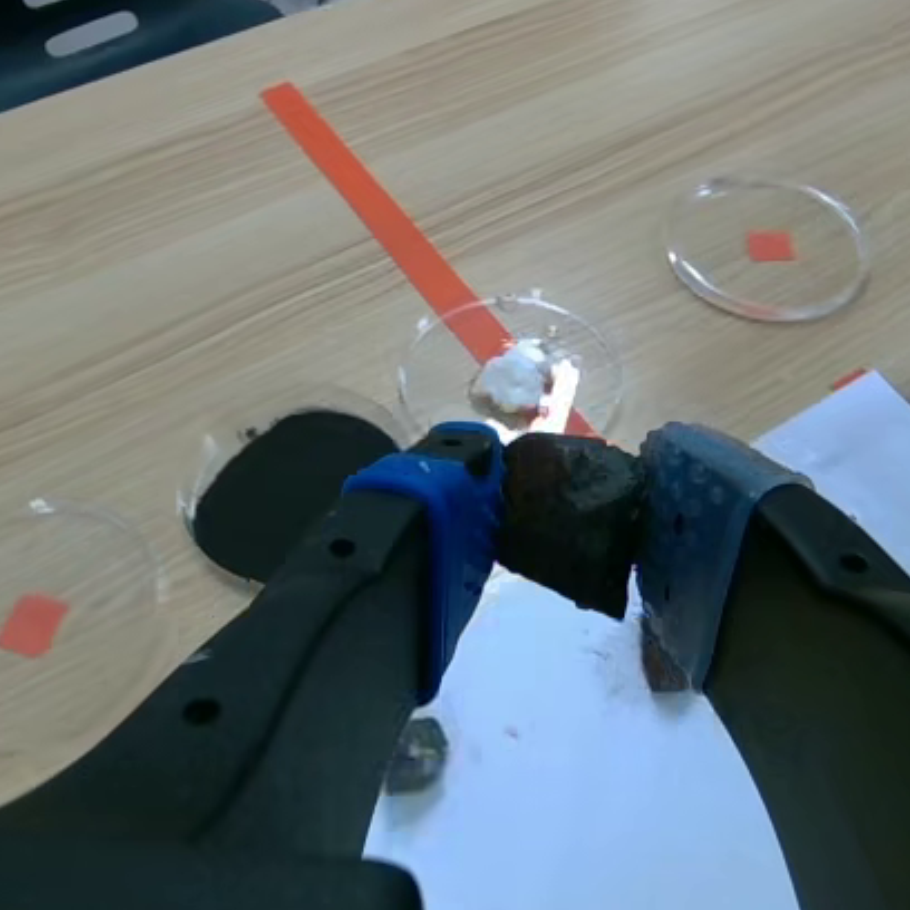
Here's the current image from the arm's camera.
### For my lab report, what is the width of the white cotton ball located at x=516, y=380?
2.8 cm

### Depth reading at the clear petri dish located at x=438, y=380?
36.0 cm

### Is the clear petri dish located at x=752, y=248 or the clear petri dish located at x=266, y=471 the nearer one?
the clear petri dish located at x=266, y=471

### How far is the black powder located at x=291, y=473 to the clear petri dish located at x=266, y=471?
1.0 cm

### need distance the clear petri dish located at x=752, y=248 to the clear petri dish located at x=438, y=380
16.2 cm

